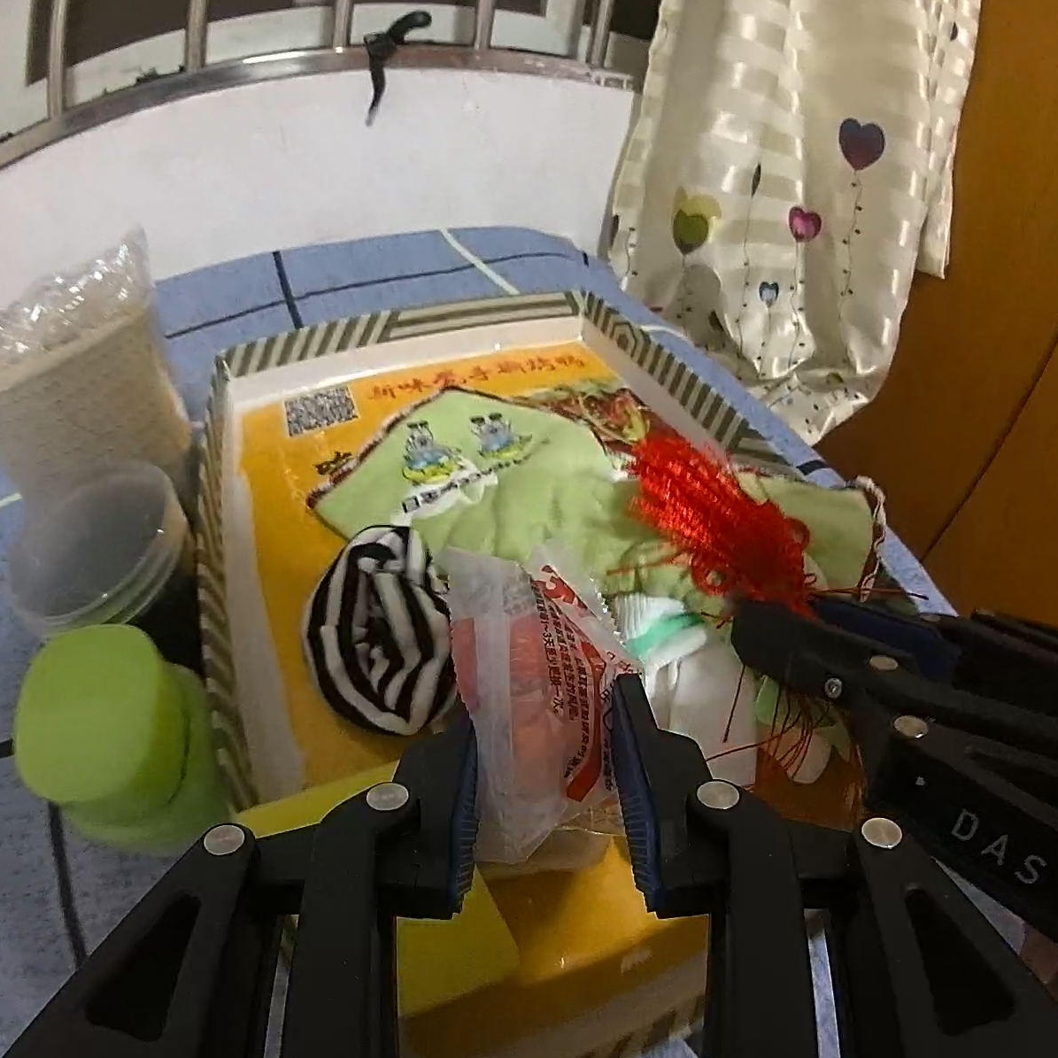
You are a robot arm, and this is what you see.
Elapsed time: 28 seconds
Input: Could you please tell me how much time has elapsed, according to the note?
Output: The elapsed time is 28 seconds.
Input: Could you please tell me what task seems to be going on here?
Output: Picking up a plastic packet
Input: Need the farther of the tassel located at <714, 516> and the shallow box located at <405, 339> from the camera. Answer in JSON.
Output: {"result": "shallow box"}
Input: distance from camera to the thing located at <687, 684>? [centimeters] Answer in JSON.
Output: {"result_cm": 15.0}
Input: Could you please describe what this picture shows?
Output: A black gripper holds a clear packet with red printing over a shallow box of cloth items and a red tassel, set on a blue checked surface near a curtain with heart-shaped balloons.
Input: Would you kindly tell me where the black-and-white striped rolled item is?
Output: It is inside the shallow box, next to the light green cloth.
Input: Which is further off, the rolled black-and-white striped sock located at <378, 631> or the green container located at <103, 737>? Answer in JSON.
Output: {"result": "rolled black-and-white striped sock"}
